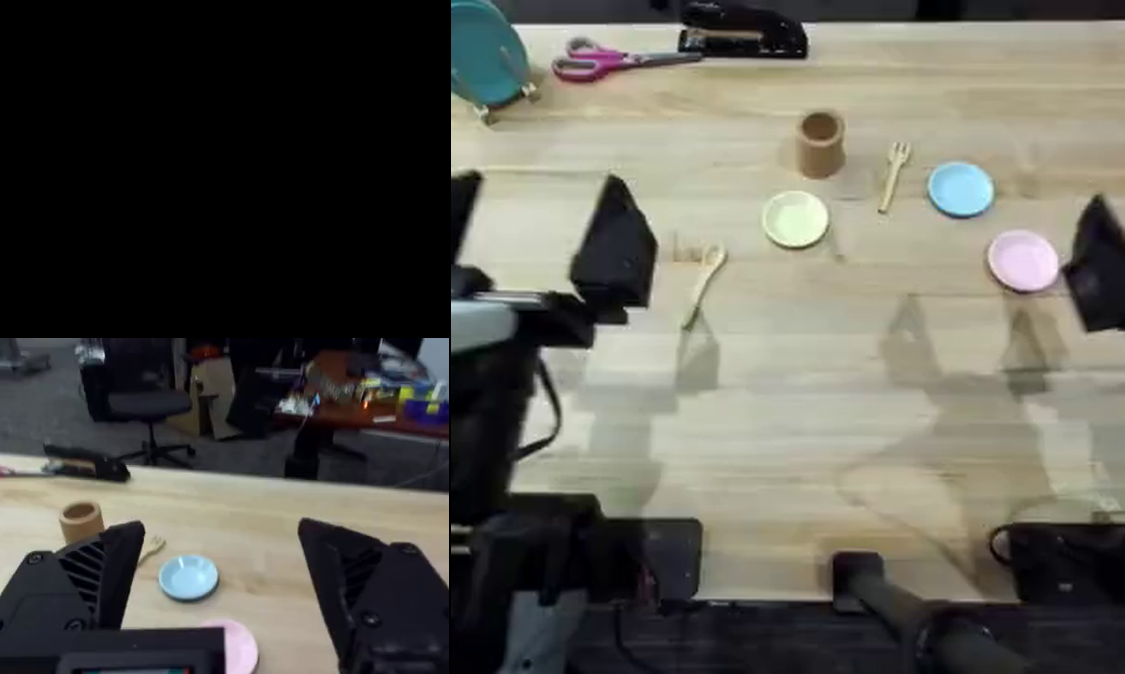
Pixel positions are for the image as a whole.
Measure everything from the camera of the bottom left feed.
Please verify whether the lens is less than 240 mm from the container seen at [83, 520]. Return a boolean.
false
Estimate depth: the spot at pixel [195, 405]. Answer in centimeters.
295.0 cm
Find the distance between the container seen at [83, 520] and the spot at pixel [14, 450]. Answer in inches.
110.5 in
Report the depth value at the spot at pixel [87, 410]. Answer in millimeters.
3642 mm
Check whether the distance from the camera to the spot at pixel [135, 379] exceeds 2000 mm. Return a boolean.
true
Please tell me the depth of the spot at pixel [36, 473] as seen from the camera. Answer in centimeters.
69.1 cm
